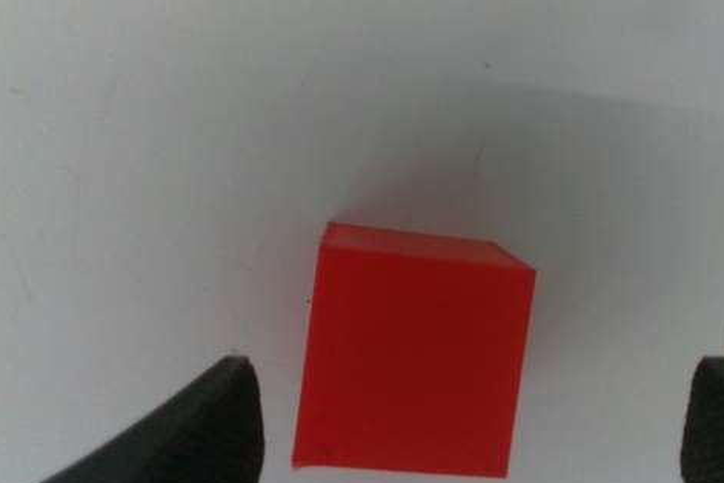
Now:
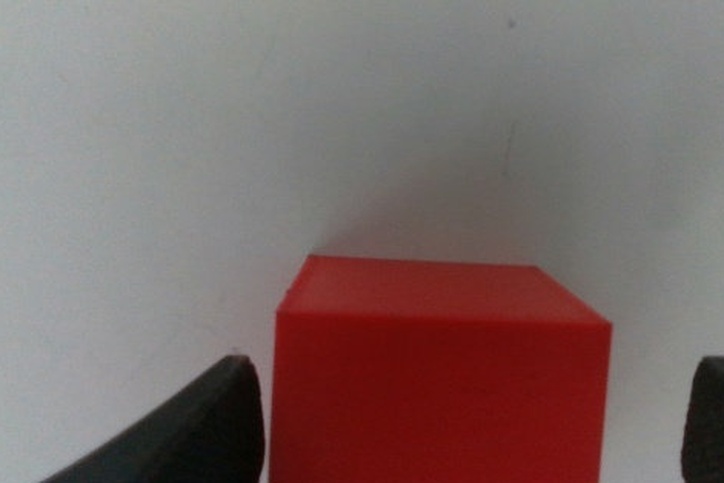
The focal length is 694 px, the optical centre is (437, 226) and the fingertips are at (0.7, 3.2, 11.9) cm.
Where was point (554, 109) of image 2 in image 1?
[513, 129]
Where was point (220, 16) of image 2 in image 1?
[277, 43]
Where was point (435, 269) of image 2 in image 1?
[421, 237]
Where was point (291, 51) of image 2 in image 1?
[326, 73]
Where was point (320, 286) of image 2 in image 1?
[344, 236]
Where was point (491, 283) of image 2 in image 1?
[459, 247]
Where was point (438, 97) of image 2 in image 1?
[431, 114]
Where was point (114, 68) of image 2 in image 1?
[196, 75]
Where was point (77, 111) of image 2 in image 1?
[166, 105]
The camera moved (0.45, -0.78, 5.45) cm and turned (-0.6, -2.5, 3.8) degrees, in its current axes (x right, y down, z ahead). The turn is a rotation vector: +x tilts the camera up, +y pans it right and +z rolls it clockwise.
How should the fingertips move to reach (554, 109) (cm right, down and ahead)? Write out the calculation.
Match in image 1: (513, 129)
Lens distortion: small, but the shift is too small to rely on once the turn is undone
Estimated depth ≈ 14.9 cm
Right of the camera = (x − centre x) × depth / focal length = (554 − 437) × 14.9 / 694 = 2.5 cm
Down from the camera = (y − centre y) × depth / focal length = (109 − 226) × 14.9 / 694 = -2.5 cm
From the fingertips = (right, down, depth) − fingertips = (2.5, -2.5, 14.9) − (0.7, 3.2, 11.9) = (1.8, -5.7, 3.0) cm
Between the fingers? no
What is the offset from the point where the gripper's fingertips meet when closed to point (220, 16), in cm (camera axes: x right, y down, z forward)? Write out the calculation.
Match in image 1: (277, 43)
Lens distortion: small
Without the rotation = (277, 43) rotated by (0.6, 2.5, -3.8) degrees = (296, 47)
Disparity in x = 296 − 220 = 76 px
Pixels from centre = 296 − 437 = -141 px
Depth = (focal length × move right − pixels from centre × move ahead) / disparity = (694 × 0.45 − (-141) × 5.45) / 76 = (312.3 − (-768.45)) / 76 = 1080.75 / 76 = 14.2 cm
Right of the camera = (x − centre x) × depth / focal length = (220 − 437) × 14.2 / 694 = -4.4 cm
Down from the camera = (y − centre y) × depth / focal length = (16 − 226) × 14.2 / 694 = -4.3 cm
From the fingertips = (right, down, depth) − fingertips = (-4.4, -4.3, 14.2) − (0.7, 3.2, 11.9) = (-5.1, -7.5, 2.3) cm
Between the fingers? no
